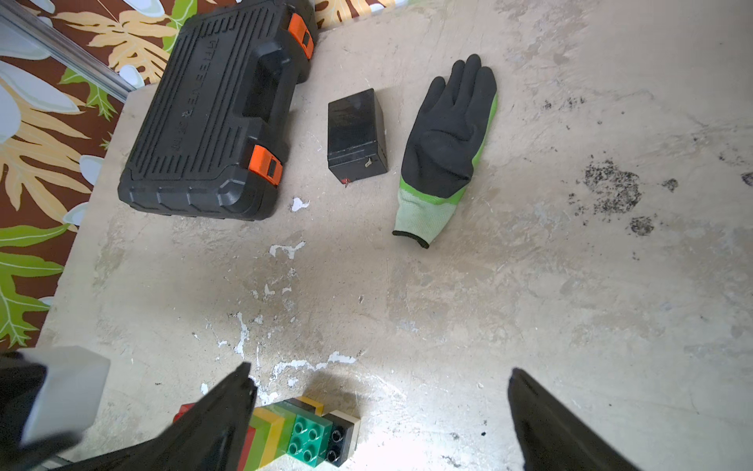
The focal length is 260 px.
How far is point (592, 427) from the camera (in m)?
0.234
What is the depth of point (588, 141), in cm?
29.7
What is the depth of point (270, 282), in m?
0.381
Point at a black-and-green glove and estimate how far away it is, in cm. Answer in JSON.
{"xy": [448, 134], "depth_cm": 33.2}
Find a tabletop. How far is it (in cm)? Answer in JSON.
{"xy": [571, 285], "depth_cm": 26.7}
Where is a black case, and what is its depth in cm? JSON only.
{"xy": [220, 114], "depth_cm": 39.5}
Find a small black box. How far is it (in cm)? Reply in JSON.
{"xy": [356, 137], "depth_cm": 34.0}
